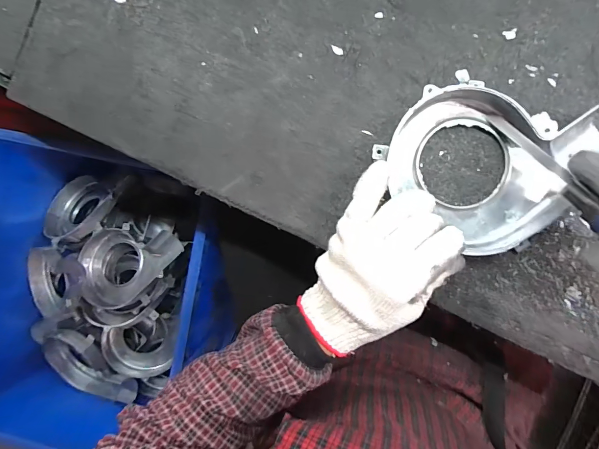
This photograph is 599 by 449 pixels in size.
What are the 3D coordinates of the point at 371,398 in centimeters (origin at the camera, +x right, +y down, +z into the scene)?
(7.5, 17.7, 35.3)

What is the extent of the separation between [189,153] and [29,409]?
773 millimetres

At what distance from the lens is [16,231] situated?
2.214 feet

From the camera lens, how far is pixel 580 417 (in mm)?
953

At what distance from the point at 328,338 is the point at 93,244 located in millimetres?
557

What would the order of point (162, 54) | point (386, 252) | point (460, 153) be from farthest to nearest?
point (162, 54), point (460, 153), point (386, 252)

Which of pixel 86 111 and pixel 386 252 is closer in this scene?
pixel 386 252

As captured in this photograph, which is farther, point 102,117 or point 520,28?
point 102,117

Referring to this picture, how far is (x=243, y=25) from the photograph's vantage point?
1.123 ft

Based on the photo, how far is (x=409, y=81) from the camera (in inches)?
12.71

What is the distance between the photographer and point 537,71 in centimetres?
30.8

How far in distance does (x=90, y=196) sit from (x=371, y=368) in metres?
0.66

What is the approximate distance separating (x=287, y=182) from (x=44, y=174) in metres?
0.59

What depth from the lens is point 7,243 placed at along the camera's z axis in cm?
66.1

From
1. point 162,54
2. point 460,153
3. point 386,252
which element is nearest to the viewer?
point 386,252

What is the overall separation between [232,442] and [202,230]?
30.9cm

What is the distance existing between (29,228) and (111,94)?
0.48 m

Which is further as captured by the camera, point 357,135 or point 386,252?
point 357,135

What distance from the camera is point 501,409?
1.339ft

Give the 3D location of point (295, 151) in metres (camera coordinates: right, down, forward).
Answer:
(-0.002, -0.075, 0.343)

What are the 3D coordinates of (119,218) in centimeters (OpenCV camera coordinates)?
(-37.2, -1.4, 73.8)

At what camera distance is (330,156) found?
1.109 ft

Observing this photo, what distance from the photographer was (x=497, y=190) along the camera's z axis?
0.32 meters
